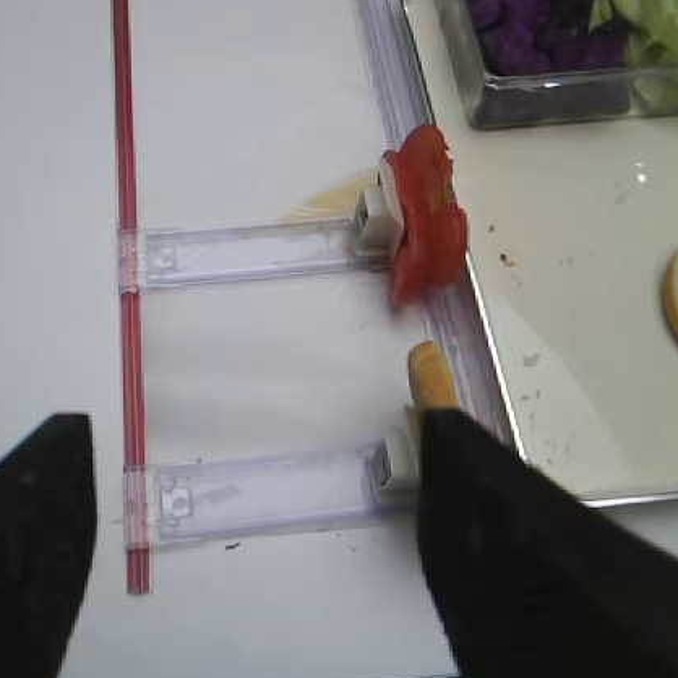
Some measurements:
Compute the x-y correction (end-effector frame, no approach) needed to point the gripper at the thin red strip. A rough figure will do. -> left by 53 mm / down by 189 mm
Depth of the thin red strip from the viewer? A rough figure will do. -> 374 mm
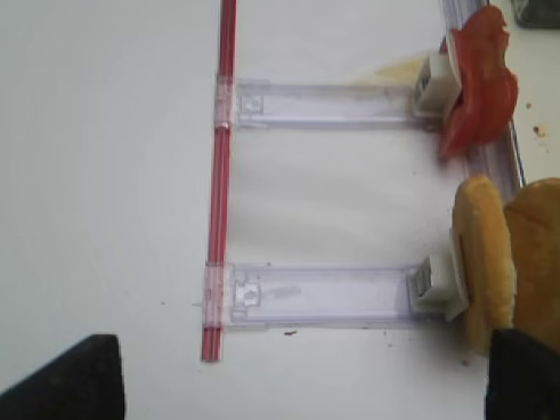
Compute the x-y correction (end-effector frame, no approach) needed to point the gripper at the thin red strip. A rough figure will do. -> left by 51 mm / up by 45 mm
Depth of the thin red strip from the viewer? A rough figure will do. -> 395 mm
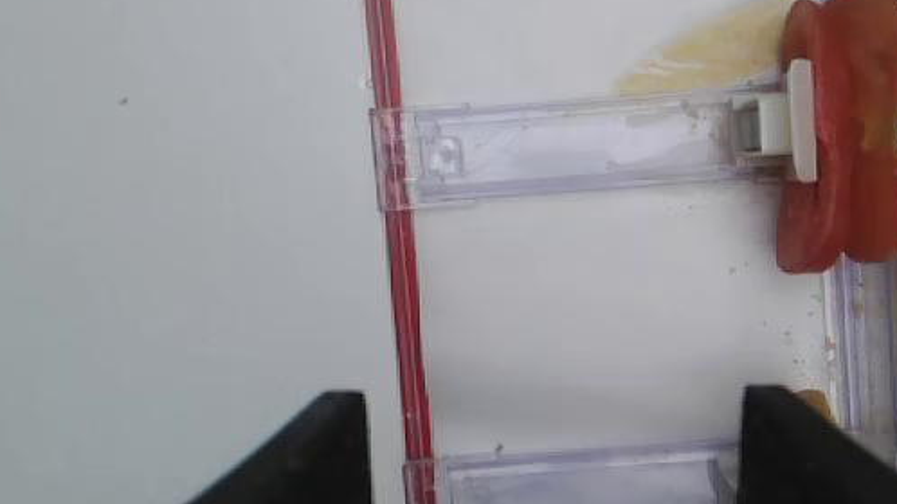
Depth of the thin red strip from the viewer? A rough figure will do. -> 339 mm
